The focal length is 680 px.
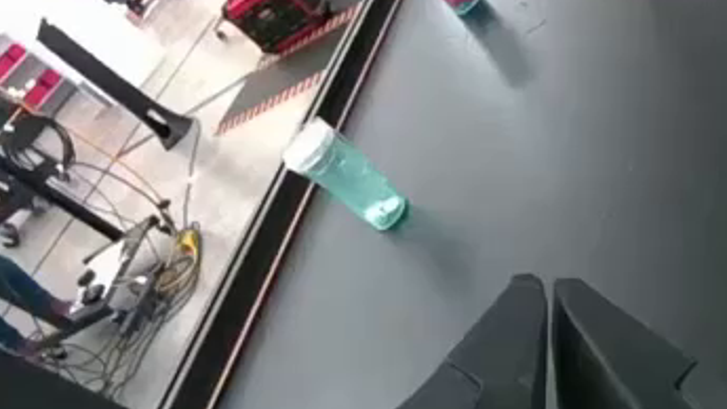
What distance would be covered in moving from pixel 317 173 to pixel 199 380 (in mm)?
136

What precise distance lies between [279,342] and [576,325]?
0.293 metres

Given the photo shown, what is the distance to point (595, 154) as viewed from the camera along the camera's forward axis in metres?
0.258

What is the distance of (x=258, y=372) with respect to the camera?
36.2 cm

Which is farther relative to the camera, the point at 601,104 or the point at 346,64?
the point at 346,64

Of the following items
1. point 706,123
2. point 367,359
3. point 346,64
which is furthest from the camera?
point 346,64

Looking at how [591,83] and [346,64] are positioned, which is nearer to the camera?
[591,83]

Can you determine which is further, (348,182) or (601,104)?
(348,182)

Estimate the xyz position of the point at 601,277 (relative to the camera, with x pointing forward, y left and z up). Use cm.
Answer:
(22.5, -8.2, -2.5)

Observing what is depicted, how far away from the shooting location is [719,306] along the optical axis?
7.19 inches

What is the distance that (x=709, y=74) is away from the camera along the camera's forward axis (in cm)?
23.8

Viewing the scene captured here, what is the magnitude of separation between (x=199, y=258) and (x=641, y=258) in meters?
2.239

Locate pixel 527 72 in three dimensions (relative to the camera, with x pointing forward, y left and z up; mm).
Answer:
(325, -80, 65)

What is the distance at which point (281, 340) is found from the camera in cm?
36.2

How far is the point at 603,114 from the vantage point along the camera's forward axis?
0.267m

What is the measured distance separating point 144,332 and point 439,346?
7.044 ft

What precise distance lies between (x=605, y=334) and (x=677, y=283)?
0.448ft

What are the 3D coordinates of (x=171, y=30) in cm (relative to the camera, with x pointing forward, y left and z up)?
(433.1, 112.7, 104.8)

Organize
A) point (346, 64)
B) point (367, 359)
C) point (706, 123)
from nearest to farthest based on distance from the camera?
point (706, 123) → point (367, 359) → point (346, 64)

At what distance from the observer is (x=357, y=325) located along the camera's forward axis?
12.50 inches

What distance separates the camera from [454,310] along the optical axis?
0.272 m

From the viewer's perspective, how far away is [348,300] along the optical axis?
13.23 inches

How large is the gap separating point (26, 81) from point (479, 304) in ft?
13.695
